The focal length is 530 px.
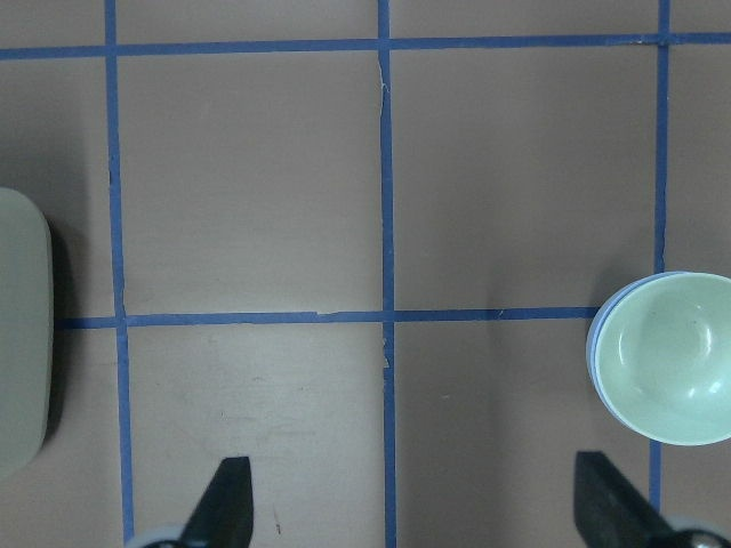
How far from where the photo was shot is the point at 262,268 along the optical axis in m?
0.474

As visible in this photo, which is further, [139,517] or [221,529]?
[139,517]

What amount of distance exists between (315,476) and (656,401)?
1.006ft

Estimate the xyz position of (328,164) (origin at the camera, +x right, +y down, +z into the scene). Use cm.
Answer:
(-3.7, -9.6, 46.8)

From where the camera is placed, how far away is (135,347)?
1.569 ft

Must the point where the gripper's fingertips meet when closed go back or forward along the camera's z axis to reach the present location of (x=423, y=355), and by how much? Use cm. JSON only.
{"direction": "forward", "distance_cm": 31.6}

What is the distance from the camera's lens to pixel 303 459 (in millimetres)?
482

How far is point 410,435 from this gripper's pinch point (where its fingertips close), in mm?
333

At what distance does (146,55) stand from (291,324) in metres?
0.270

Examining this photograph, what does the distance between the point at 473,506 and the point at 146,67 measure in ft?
1.611

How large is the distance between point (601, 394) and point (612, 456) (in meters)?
0.102

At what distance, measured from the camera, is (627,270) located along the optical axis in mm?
472

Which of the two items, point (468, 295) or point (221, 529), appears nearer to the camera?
point (221, 529)

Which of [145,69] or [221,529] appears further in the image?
[145,69]

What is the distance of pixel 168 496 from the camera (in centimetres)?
48.5

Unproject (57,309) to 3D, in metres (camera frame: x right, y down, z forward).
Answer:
(-0.283, 0.033, 0.477)

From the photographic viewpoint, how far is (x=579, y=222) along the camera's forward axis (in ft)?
1.539

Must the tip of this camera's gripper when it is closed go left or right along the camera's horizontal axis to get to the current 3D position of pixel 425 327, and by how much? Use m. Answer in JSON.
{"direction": "right", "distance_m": 0.038}

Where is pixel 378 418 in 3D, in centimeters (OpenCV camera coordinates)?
(0.7, 13.2, 47.9)

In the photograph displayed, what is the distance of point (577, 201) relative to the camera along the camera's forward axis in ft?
1.535

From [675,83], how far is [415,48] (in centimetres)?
23.0

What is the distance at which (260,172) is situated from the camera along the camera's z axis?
46.9 centimetres

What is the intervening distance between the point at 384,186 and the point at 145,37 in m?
0.248

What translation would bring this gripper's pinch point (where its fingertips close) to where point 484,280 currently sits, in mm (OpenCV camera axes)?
(90, -52, 312)

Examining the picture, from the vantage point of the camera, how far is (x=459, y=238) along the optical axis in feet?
1.544
